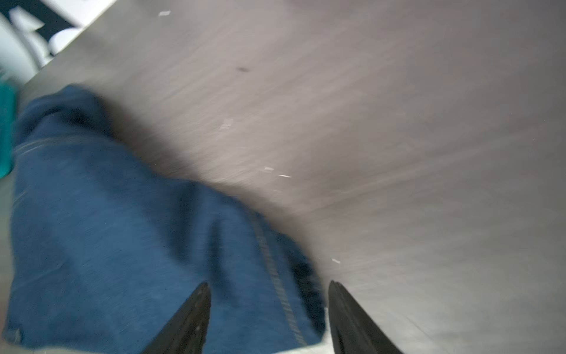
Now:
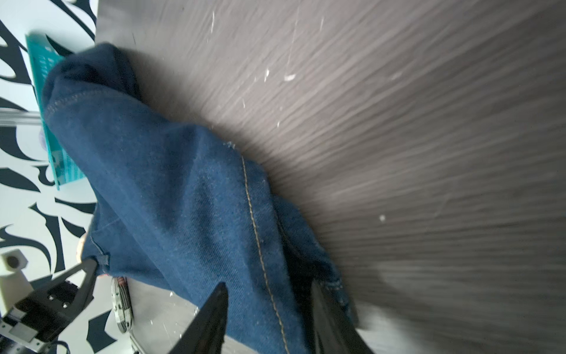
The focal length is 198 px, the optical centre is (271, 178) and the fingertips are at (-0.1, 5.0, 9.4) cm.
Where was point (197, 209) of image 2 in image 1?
[211, 242]
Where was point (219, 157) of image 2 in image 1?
[230, 204]
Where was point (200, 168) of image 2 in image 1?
[212, 211]
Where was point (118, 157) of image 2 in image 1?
[131, 198]
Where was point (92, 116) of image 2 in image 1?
[98, 160]
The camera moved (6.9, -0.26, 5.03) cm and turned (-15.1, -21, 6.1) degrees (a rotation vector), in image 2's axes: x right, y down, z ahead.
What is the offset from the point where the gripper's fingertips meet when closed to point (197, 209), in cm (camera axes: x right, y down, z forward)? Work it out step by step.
Same point in image 1: (211, 242)
Lens distortion: small
With the camera's turn undone = (211, 242) rotated by (15.1, 21, -6.1) degrees = (290, 188)
Shift in x = 290 - 197 = 93 px
Pixels from centre = 290 - 271 = 19 px
Depth = (focal length * move right - pixels from centre * move ahead) / shift = (198 * 6.9 - 19 * 5.03) / 93 = (1366.2 - 95.57) / 93 = 1270.63 / 93 = 13.7 cm
Right of the camera = (x - centre x) * depth / focal length = (197 - 271) * 13.7 / 198 = -5.1 cm
Down from the camera = (y - centre y) * depth / focal length = (209 - 178) * 13.7 / 198 = 2.1 cm
From the fingertips = (right, down, depth) - fingertips = (-5.1, 2.1, 13.7) - (-0.1, 5.0, 9.4) = (-5.0, -2.9, 4.3) cm
Between the fingers? no
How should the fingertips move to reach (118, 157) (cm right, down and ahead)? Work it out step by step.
Same point in image 1: (131, 198)
Lens distortion: small
With the camera's turn undone = (131, 198) rotated by (15.1, 21, -6.1) degrees = (221, 155)
Shift in x = 221 - 118 = 103 px
Pixels from centre = 221 - 271 = -50 px
Depth = (focal length * move right - pixels from centre * move ahead) / shift = (198 * 6.9 - (-50) * 5.03) / 103 = (1366.2 - (-251.5)) / 103 = 1617.7 / 103 = 15.7 cm
Right of the camera = (x - centre x) * depth / focal length = (118 - 271) * 15.7 / 198 = -12.1 cm
Down from the camera = (y - centre y) * depth / focal length = (157 - 178) * 15.7 / 198 = -1.7 cm
From the fingertips = (right, down, depth) - fingertips = (-12.1, -1.7, 15.7) - (-0.1, 5.0, 9.4) = (-12.0, -6.7, 6.3) cm
Between the fingers? no
